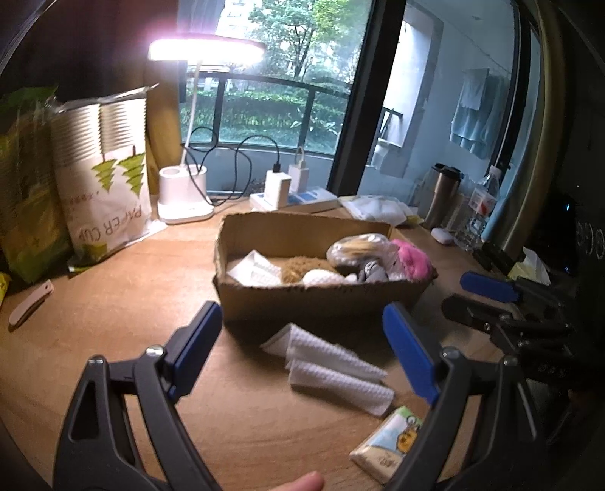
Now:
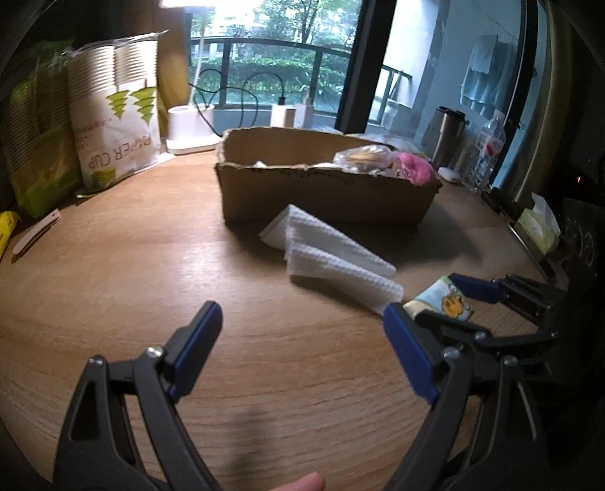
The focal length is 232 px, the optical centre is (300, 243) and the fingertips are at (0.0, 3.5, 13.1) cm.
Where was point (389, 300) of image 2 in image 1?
[380, 403]
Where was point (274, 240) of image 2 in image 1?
[275, 350]
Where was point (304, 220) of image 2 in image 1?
[305, 341]
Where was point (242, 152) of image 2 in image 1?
[238, 236]
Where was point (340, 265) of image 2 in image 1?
[338, 379]
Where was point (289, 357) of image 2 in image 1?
[292, 456]
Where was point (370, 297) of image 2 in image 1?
[363, 401]
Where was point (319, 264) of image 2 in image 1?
[319, 379]
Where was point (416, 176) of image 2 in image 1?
[413, 273]
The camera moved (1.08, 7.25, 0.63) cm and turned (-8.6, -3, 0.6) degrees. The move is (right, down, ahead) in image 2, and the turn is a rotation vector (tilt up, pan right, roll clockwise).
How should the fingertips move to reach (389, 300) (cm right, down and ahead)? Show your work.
In image 1: (380, 403)
Lens distortion: too large to triangulate
Depth by eye: about 17.3 cm
Right of the camera: about 7.2 cm
Down from the camera: about 4.6 cm
Offset = (right, down, depth) - fingertips = (7.2, 4.6, 17.3) - (0.0, 3.5, 13.1) = (7.2, 1.1, 4.2) cm
Is that point where the fingertips would close? no
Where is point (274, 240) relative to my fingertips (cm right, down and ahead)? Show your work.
In image 1: (275, 350)
Lens distortion: too large to triangulate
Depth by eye: about 20.6 cm
Right of the camera = (x - centre x) * depth / focal length = (274 - 300) * 20.6 / 232 = -2.3 cm
Down from the camera = (y - centre y) * depth / focal length = (240 - 243) * 20.6 / 232 = -0.3 cm
Offset = (right, down, depth) - fingertips = (-2.3, -0.3, 20.6) - (0.0, 3.5, 13.1) = (-2.3, -3.8, 7.5) cm
Is that point where the fingertips would close? no
